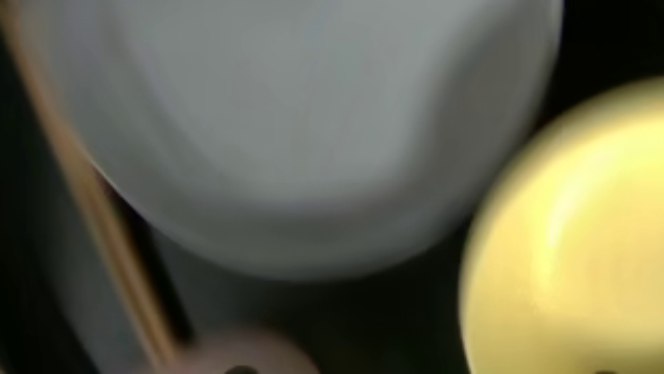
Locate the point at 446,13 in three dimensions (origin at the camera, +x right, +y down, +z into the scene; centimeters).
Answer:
(3.6, -5.4, 20.9)

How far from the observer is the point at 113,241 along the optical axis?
0.286m

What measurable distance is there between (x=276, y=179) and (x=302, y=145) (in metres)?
0.017

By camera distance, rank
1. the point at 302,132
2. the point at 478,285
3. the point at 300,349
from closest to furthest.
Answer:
the point at 478,285 → the point at 302,132 → the point at 300,349

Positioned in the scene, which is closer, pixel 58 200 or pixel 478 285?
pixel 478 285

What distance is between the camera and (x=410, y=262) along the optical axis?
23.8 cm

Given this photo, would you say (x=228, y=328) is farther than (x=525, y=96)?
Yes

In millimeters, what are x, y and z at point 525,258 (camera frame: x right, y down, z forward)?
(57, 21, 199)

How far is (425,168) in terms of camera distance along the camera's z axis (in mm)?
220

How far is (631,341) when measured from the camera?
0.687 feet

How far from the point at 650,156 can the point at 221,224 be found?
0.146 m

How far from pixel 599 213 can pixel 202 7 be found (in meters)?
0.151

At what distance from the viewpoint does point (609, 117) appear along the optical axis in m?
0.195

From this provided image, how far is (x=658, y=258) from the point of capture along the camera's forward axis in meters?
0.199

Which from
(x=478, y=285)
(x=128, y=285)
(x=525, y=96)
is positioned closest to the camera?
(x=478, y=285)

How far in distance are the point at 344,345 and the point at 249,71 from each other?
105mm

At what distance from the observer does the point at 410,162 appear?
0.223 meters

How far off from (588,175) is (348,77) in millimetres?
84

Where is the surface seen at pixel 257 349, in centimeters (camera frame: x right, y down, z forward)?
(-2.6, 5.9, 26.1)

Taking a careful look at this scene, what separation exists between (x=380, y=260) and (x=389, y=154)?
40mm

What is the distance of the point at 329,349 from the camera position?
261 mm

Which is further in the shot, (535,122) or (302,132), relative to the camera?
(302,132)

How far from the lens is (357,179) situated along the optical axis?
235 mm
